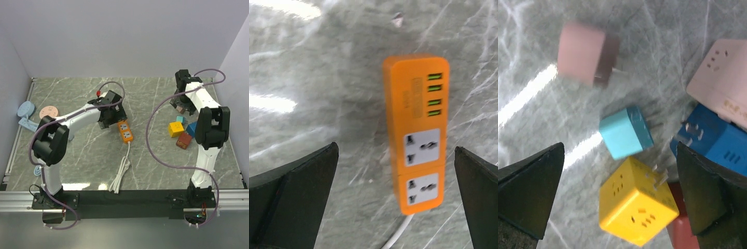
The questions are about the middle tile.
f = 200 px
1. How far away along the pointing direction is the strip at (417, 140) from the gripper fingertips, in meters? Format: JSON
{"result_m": 0.024}
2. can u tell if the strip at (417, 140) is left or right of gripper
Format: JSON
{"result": "right"}
